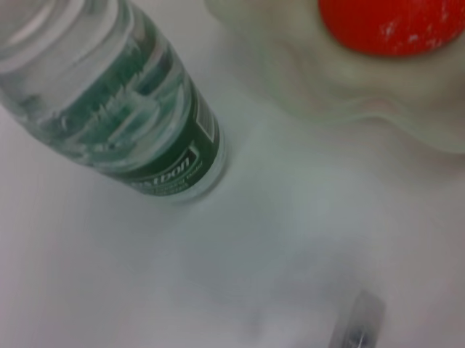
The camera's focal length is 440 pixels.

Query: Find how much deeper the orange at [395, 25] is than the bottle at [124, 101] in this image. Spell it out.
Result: Eight centimetres
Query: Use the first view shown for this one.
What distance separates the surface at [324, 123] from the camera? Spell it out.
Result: Twenty-five centimetres
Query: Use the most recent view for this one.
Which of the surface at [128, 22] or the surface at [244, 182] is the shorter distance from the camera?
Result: The surface at [128, 22]
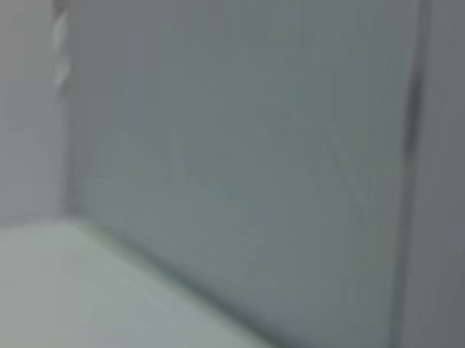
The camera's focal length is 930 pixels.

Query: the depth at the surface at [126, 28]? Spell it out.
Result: Seventy-two centimetres
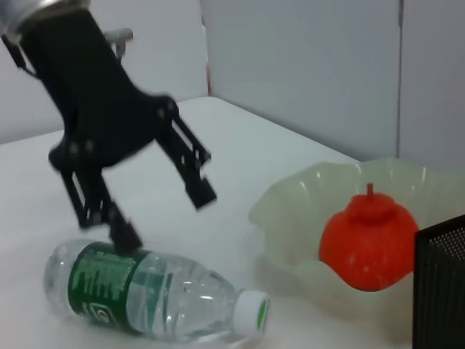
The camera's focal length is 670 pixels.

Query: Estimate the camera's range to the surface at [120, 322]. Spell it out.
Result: Fifty-one centimetres
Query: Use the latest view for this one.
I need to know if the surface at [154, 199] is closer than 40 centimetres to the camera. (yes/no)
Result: No
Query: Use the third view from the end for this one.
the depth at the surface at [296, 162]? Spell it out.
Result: Twenty-four centimetres
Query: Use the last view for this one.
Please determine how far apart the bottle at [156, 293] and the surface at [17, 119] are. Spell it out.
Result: Fifty-three centimetres
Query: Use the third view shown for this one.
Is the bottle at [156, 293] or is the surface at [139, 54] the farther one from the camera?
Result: The surface at [139, 54]
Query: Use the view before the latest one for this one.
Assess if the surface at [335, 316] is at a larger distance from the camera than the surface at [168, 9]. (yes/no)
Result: No
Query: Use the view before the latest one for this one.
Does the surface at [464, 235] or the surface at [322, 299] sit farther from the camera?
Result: The surface at [322, 299]
